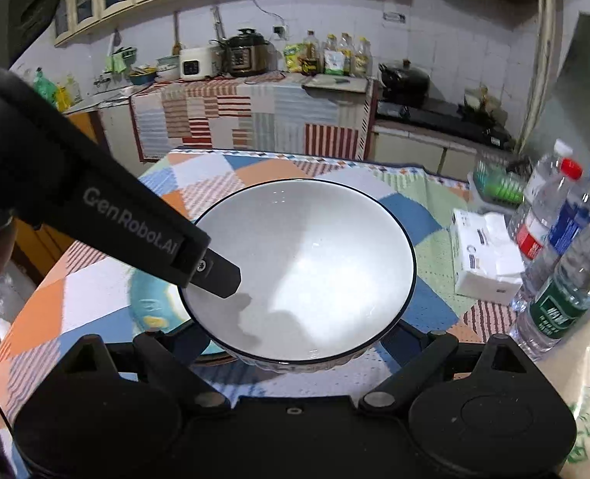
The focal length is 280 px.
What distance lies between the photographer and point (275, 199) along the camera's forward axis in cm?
16.9

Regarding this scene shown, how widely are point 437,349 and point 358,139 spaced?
4.254 ft

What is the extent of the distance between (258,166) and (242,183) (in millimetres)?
73

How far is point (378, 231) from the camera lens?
0.146 m

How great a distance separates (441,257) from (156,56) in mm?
2126

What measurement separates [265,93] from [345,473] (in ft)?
4.551

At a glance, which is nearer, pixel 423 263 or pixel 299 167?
pixel 423 263

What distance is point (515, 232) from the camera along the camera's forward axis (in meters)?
0.341

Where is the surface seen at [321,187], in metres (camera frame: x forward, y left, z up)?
(0.164, -0.015, 0.030)

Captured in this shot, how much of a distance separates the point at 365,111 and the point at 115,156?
1648 millimetres

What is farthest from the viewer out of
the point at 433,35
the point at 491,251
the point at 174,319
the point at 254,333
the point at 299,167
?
the point at 433,35

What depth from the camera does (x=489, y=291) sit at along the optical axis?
0.310m

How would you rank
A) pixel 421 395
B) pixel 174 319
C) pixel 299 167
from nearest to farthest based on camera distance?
pixel 421 395 → pixel 174 319 → pixel 299 167

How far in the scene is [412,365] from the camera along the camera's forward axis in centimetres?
6.9

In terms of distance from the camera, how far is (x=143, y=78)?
147.6cm

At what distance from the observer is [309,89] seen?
1.147 meters

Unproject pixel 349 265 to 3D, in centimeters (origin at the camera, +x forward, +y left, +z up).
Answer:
(15.4, -3.0, -1.4)

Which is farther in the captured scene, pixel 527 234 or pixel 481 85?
pixel 481 85

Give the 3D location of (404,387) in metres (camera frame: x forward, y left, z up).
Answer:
(0.060, -0.027, -0.036)

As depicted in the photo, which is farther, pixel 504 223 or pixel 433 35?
pixel 433 35

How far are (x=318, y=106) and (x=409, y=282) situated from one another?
124.3 cm

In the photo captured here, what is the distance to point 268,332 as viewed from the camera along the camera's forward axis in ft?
0.449

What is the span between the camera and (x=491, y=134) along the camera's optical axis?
105.9 cm
